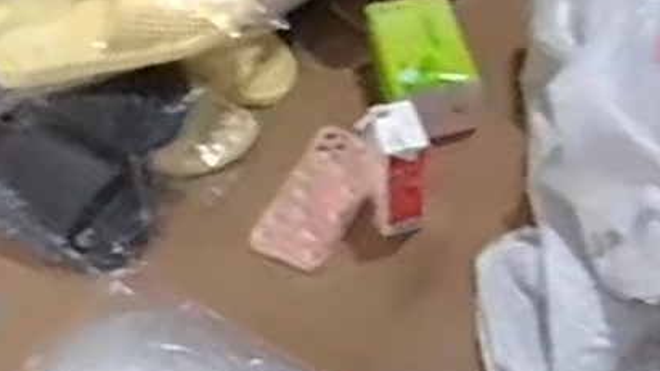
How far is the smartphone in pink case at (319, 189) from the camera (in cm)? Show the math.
Edges: (361, 137), (278, 261)
True size ≈ 14.8 cm
Apparent size = √((361 - 278)² + (261 - 137)²) = 149 px
Focal length ≈ 970 px
Depth = focal length · true size / apparent size = 970 · 14.8 / 149 = 96.3 cm
